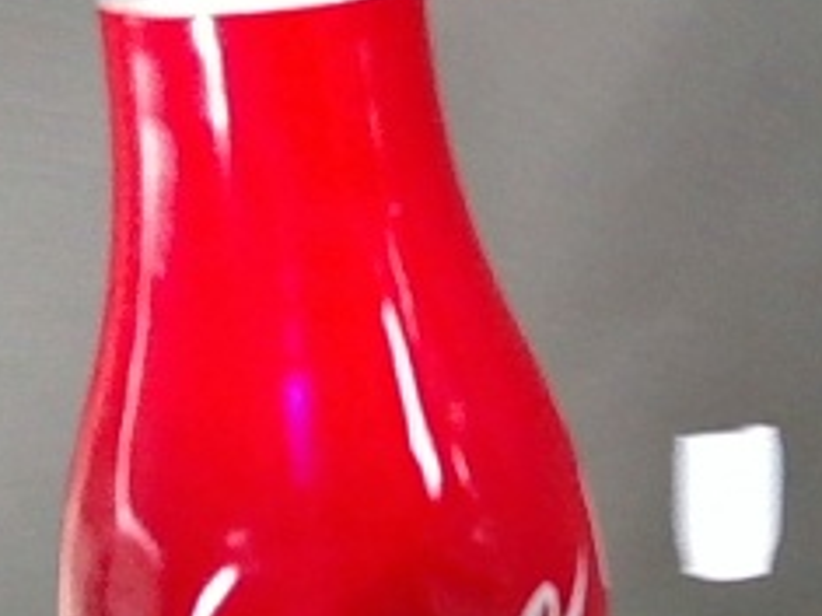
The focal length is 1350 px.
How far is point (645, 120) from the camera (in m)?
0.245
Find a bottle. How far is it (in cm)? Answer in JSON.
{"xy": [334, 610], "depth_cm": 10.5}
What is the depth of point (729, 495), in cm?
25.6
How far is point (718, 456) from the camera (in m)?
0.255
